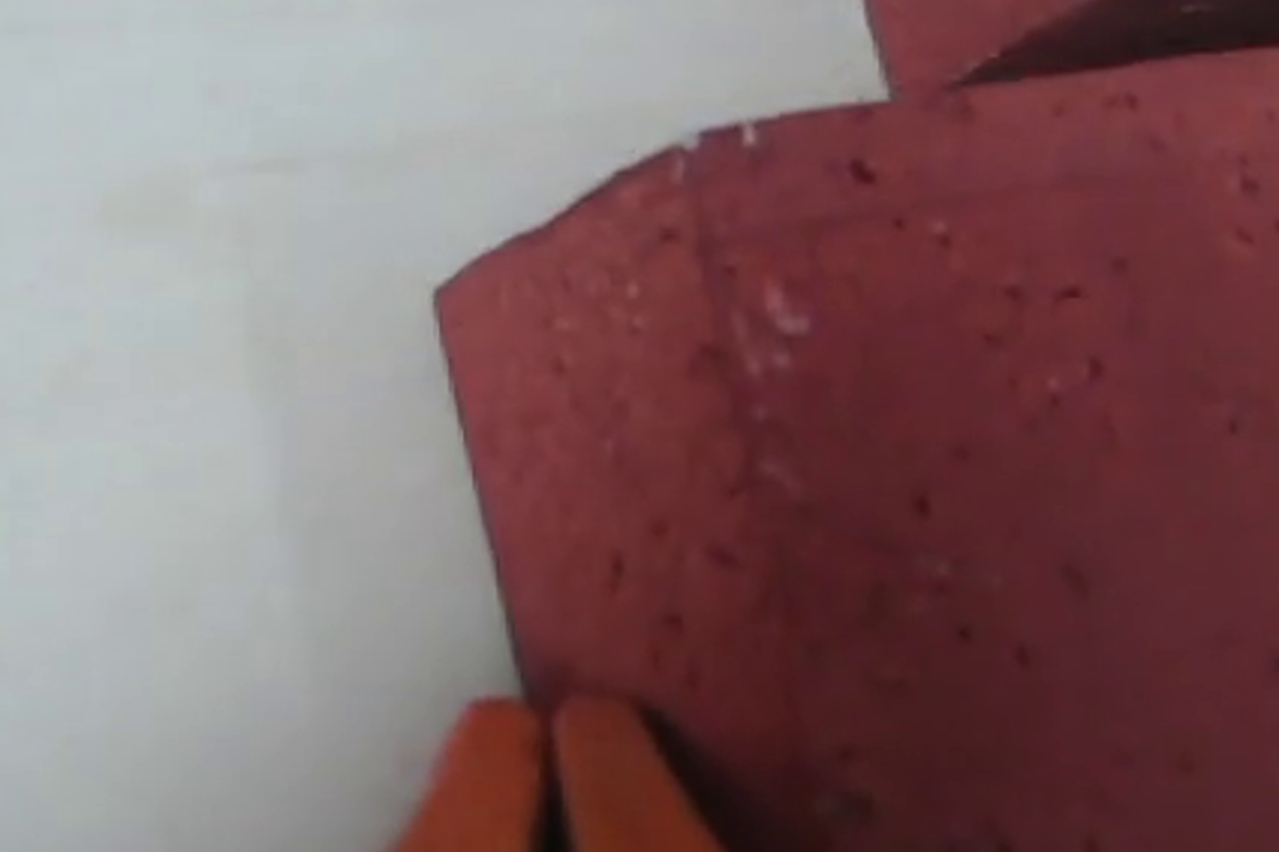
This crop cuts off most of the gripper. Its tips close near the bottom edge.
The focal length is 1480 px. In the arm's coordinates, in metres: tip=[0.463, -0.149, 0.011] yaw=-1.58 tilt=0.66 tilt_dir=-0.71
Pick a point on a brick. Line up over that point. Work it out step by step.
Brick: pixel (1003, 453)
Going straight down, the gripper lands at: (555, 817)
Offset right in the picture ≈ 0.020 m
Offset up in the picture ≈ 0.028 m
Picture right, in the arm's axes = (cos(yaw), sin(yaw)) = (cos(-1.58), sin(-1.58)) = (-0.009, -1.000)
Picture up, in the arm's axes = (-sin(yaw), cos(yaw)) = (1.000, -0.009)
Move = offset right * picture right + offset up * picture up = 0.020 * (-0.009, -1.000) + 0.028 * (1.000, -0.009) = (0.028, -0.020) m
Target = tip + move = (0.463, -0.149) + (0.028, -0.020) = (0.491, -0.169) m
Distance to move = sqrt(0.028^2 + (-0.020)^2) = 0.034 m
Lined up before the move (within 0.02 m)? 0.034 >= 0.02, so no
